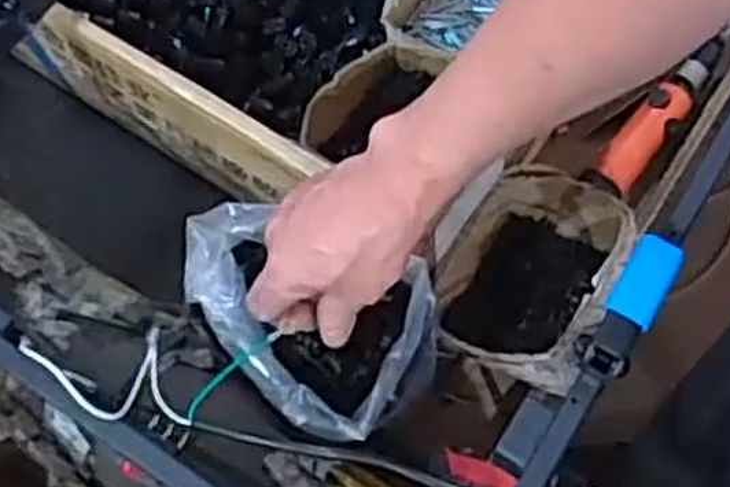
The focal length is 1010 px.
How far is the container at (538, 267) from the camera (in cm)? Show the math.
Opposite edges: (572, 175), (484, 367)
Physical span: about 17.3 cm
Apparent span = sqrt((572 - 484)^2 + (367 - 175)^2) = 211 px
Depth = focal length * physical span / apparent span = 1010 * 17.3 / 211 = 82.8 cm
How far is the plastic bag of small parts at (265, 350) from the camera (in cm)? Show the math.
Opposite edges: (184, 298), (434, 298)
Physical span: about 17.6 cm
Apparent span = 434 - 184 = 250 px
Depth = focal length * physical span / apparent span = 1010 * 17.6 / 250 = 71.1 cm
